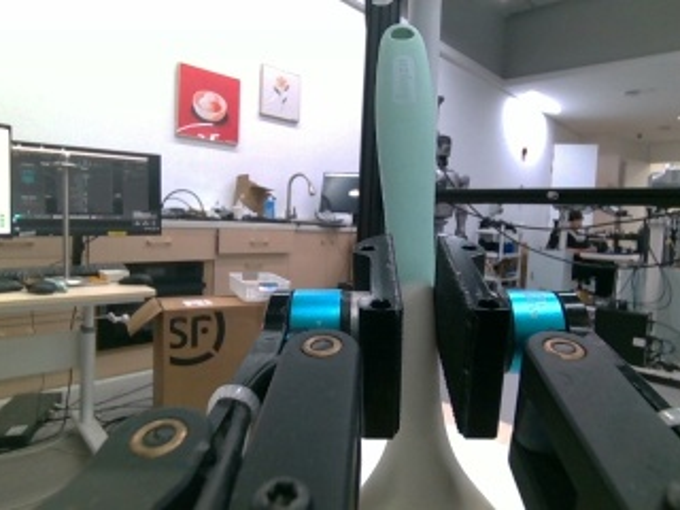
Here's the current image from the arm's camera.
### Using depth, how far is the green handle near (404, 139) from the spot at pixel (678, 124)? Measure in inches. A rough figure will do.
Just about 263 inches.

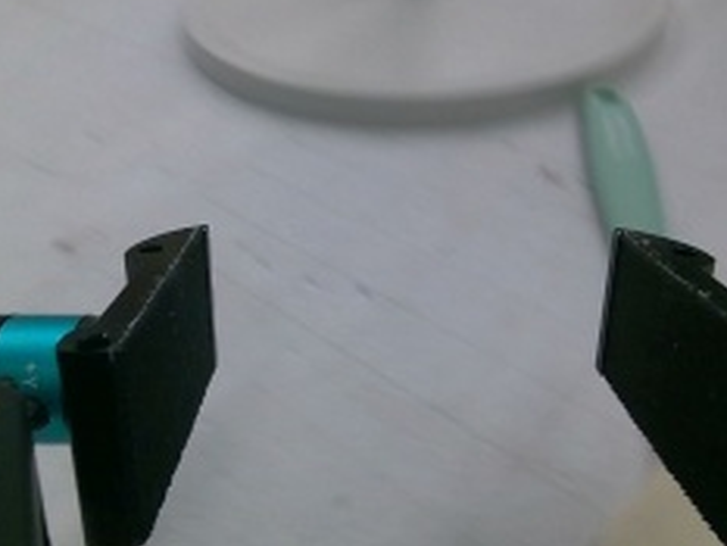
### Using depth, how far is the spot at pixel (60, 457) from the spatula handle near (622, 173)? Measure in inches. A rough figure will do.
Just about 6 inches.

